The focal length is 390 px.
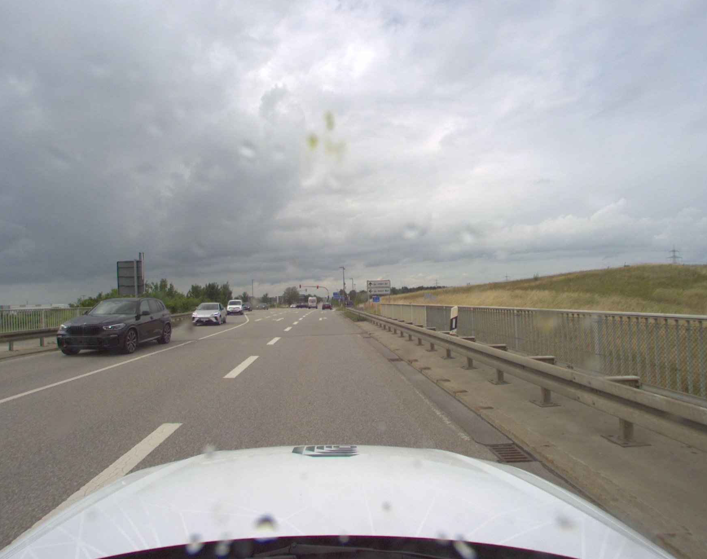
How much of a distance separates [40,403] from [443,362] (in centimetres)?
745

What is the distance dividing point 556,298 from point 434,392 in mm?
37080

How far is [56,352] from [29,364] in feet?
9.81

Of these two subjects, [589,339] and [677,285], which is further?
[677,285]

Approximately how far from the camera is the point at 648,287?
49.6 m

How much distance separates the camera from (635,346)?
5.07m

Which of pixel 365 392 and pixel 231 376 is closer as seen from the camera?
pixel 365 392

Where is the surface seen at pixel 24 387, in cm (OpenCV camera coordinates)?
(-614, 198, 676)

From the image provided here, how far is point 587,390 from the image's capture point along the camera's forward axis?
3973 millimetres

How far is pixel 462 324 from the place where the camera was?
431 inches

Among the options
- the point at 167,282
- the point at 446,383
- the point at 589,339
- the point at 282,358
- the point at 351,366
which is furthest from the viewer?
the point at 167,282

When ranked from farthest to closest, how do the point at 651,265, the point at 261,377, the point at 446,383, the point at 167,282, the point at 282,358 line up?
the point at 651,265, the point at 167,282, the point at 282,358, the point at 261,377, the point at 446,383

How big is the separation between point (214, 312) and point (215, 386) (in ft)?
65.9

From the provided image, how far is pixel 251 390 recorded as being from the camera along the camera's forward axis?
6.72 m

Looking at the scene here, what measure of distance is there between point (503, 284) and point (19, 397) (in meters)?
70.3

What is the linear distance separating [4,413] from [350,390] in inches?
200

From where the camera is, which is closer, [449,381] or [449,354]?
[449,381]

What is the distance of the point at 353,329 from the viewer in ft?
68.2

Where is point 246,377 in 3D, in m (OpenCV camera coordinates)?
(-2.19, 1.96, 7.77)

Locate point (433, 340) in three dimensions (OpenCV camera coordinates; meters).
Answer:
(1.75, 1.37, 9.04)

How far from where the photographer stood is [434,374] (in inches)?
297

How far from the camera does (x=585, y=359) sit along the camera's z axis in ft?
19.5

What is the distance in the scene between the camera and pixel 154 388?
672 cm
